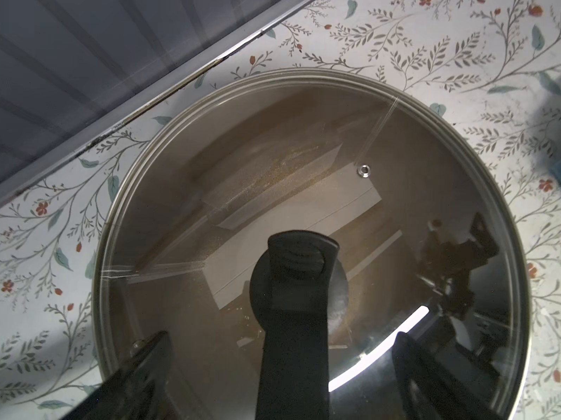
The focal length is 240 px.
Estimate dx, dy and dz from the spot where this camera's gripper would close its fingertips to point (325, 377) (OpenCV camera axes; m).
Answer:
(0.018, 0.014, 0.002)

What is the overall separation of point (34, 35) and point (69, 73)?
4.4cm

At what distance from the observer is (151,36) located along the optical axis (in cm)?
27.8

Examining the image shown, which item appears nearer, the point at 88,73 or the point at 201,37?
the point at 88,73

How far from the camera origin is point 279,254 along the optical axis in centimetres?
11.7

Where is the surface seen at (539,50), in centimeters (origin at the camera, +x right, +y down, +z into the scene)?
(30.2, -17.5, 27.2)

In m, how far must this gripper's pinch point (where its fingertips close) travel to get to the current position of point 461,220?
0.17

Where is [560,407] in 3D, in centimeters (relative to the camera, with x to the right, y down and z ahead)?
(26.8, 17.7, 22.3)

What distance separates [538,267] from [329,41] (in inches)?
13.00

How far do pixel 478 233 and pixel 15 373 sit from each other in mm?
482

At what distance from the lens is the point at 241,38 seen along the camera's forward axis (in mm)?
307

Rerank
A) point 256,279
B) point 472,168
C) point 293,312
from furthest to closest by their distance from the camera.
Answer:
point 472,168
point 256,279
point 293,312

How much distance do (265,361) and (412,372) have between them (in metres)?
0.06

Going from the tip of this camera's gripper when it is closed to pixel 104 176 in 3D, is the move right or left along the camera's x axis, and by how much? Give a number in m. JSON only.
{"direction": "left", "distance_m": 0.217}

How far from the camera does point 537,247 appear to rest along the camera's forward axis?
0.24 metres

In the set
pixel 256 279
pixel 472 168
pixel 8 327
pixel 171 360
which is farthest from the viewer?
pixel 8 327

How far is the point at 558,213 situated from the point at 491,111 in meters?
0.12

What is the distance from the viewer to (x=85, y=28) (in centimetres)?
23.9

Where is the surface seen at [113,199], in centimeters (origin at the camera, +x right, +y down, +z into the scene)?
(-20.2, -1.2, 28.6)

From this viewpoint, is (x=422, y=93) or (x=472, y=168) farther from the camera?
(x=422, y=93)

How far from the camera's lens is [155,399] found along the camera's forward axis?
8.4 centimetres

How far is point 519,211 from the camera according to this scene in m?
0.25

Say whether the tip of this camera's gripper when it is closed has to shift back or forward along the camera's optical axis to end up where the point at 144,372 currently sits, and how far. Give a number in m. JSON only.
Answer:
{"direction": "back", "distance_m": 0.019}

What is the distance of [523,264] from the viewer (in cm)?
15.9

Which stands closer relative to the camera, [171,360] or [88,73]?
[171,360]

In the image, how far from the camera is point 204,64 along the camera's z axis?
1.005ft
